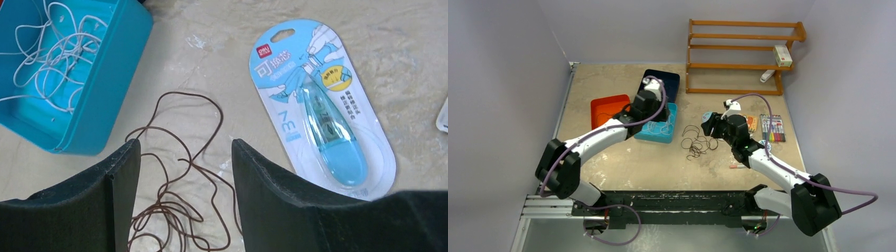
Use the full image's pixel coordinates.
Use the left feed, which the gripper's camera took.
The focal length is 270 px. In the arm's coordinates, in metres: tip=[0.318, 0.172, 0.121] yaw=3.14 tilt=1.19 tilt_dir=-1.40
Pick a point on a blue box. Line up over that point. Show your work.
Blue box: at (107, 109)
Where the gripper would land: (234, 161)
Gap right in the image ≈ -0.130 m
Gap up in the image ≈ 0.059 m
Image right, in the arm's axes = (cos(yaw), sin(yaw)) = (cos(3.14), sin(3.14)) = (-1.000, 0.002)
Image up, in the arm's axes = (-sin(yaw), cos(yaw)) = (-0.002, -1.000)
Move = gap right × image right + gap up × image up = -0.130 × (-1.000, 0.002) + 0.059 × (-0.002, -1.000) = (0.130, -0.059) m
Target = tip + move = (0.318, 0.172) + (0.130, -0.059) = (0.448, 0.113) m
Length of the move = √(0.130² + (-0.059)²) = 0.143 m
Lined up already (within 0.02 m)? 0.143 ≥ 0.02, so no
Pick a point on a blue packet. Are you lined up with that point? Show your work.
Blue packet: at (318, 106)
Where the gripper would land: (234, 161)
Gap right in the image ≈ 0.074 m
Gap up in the image ≈ 0.038 m
Image right, in the arm's axes = (cos(yaw), sin(yaw)) = (cos(3.14), sin(3.14)) = (-1.000, 0.002)
Image up, in the arm's axes = (-sin(yaw), cos(yaw)) = (-0.002, -1.000)
Move = gap right × image right + gap up × image up = 0.074 × (-1.000, 0.002) + 0.038 × (-0.002, -1.000) = (-0.074, -0.038) m
Target = tip + move = (0.318, 0.172) + (-0.074, -0.038) = (0.244, 0.134) m
Length of the move = √((-0.074)² + (-0.038)²) = 0.083 m
Lined up (within 0.02 m)? 0.083 ≥ 0.02, so no
